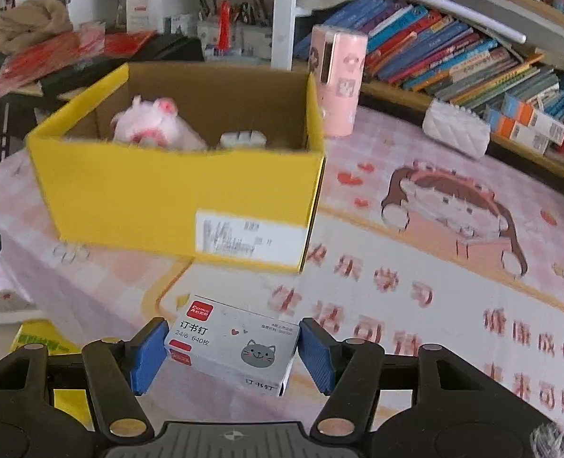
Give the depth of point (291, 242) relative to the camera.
0.284 m.
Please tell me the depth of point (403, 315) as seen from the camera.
0.286 m.
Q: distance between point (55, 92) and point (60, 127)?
0.431 m.
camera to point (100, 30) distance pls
0.773 m.
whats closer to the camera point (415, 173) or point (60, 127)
Point (60, 127).
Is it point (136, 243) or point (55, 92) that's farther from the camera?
Point (55, 92).
